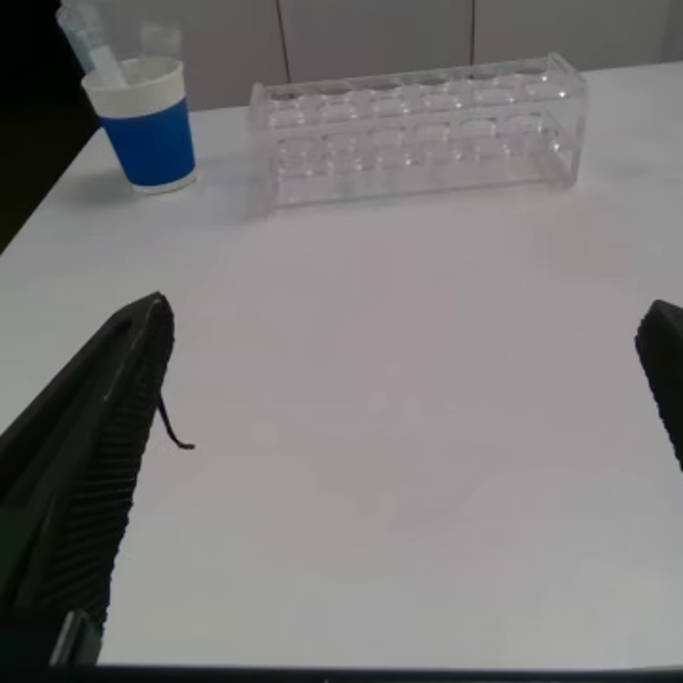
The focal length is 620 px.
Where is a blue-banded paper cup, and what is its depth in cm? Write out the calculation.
Pixel: (141, 110)
Opposite edges: (130, 62), (148, 191)
Size in pixels = √((148 - 130)² + (191 - 62)²) = 130 px
Physical size ≈ 9.9 cm
Distance from the camera = focal length · physical size / size in pixels = 620 · 9.9 / 130 = 47.2 cm
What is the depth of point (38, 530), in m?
0.071
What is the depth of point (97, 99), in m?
0.460
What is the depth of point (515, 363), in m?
0.321
